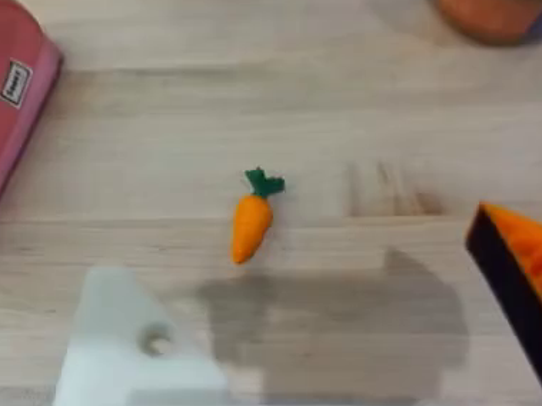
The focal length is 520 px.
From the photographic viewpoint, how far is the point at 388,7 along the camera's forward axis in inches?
19.55

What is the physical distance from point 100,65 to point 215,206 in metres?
0.186

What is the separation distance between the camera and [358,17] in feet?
1.624

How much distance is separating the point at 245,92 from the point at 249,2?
3.82 inches

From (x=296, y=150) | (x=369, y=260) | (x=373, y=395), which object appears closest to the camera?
(x=373, y=395)

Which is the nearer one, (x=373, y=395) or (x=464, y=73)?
(x=373, y=395)

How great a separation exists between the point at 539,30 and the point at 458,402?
322 millimetres

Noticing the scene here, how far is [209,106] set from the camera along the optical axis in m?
0.472

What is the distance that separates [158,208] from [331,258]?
5.97 inches

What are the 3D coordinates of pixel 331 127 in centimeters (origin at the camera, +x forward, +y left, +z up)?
(46.0, -5.1, 6.4)

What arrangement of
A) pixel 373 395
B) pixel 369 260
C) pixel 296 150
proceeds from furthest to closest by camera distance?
1. pixel 296 150
2. pixel 369 260
3. pixel 373 395

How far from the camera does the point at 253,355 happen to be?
0.403 metres

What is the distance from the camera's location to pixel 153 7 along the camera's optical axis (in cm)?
51.1

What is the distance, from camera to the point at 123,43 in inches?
19.67

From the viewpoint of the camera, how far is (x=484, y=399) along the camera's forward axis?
1.278ft

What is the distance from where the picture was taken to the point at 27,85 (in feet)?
1.456

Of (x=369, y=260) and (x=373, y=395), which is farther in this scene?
(x=369, y=260)

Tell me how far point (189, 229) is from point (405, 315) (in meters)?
0.185

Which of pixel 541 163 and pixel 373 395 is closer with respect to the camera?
pixel 373 395

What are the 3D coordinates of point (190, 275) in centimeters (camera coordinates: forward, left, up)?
(42.2, 6.6, -6.0)

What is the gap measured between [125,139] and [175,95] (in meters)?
0.062

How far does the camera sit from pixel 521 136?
45.0cm

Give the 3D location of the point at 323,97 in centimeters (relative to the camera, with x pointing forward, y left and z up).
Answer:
(47.0, -4.6, 9.2)
